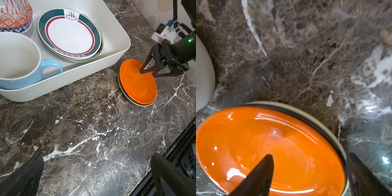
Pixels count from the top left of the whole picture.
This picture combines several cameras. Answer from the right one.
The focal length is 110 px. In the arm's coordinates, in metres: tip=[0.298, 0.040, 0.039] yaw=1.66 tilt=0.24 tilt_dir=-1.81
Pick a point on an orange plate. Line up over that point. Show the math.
Orange plate: at (255, 144)
Where the gripper would land: (315, 135)
Error right in the picture ≈ -0.063 m
Error up in the picture ≈ -0.007 m
Picture right, in the arm's axes = (cos(yaw), sin(yaw)) = (cos(1.66), sin(1.66)) = (-0.089, 0.996)
Picture up, in the arm's axes = (-sin(yaw), cos(yaw)) = (-0.996, -0.089)
Move = error right * picture right + error up * picture up = -0.063 * (-0.089, 0.996) + (-0.007) * (-0.996, -0.089) = (0.013, -0.062) m
Goal = tip + move = (0.298, 0.040) + (0.013, -0.062) = (0.311, -0.022) m
Distance to move = sqrt(0.013^2 + (-0.062)^2) = 0.063 m
Lined up to begin with (within 0.02 m)? 0.063 >= 0.02, so no
